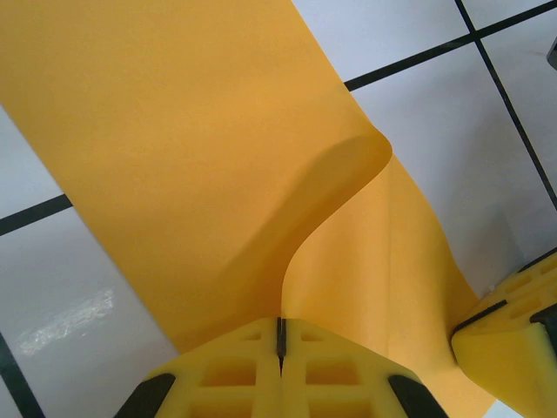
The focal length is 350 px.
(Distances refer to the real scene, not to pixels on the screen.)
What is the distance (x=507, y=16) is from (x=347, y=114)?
105 millimetres

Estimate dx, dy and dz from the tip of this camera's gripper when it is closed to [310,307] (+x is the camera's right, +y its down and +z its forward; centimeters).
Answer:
(0.9, -0.5, 0.9)

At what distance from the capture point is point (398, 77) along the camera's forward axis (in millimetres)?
133

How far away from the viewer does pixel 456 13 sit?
14.8cm

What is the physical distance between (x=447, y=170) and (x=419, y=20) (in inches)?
2.50

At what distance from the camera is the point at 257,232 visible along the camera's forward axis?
0.107 m

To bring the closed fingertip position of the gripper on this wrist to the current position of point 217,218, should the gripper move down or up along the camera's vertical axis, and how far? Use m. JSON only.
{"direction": "up", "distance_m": 0.032}

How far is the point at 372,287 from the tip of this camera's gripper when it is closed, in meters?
0.034

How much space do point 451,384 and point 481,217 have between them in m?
0.064

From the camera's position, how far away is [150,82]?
10.3 cm

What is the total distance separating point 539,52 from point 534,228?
0.281 feet

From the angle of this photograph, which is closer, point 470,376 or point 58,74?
point 58,74

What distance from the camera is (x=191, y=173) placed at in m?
0.103

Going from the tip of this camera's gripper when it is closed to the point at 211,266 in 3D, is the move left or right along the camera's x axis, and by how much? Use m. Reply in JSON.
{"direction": "left", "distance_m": 0.021}

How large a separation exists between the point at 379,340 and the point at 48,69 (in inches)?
4.97

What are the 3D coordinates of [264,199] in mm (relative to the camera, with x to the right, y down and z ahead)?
(-4, -4, 109)

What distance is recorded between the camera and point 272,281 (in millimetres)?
107

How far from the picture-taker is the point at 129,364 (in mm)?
92

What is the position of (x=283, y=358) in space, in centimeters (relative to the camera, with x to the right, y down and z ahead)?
(0.1, 3.0, 7.0)

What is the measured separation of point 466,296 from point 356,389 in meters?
0.092

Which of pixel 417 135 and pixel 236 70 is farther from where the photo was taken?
pixel 417 135

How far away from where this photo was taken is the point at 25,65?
0.093 metres

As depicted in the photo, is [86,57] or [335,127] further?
[335,127]

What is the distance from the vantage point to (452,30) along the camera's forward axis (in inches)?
5.76

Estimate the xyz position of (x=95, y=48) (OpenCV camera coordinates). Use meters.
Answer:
(-0.053, -0.048, 0.100)
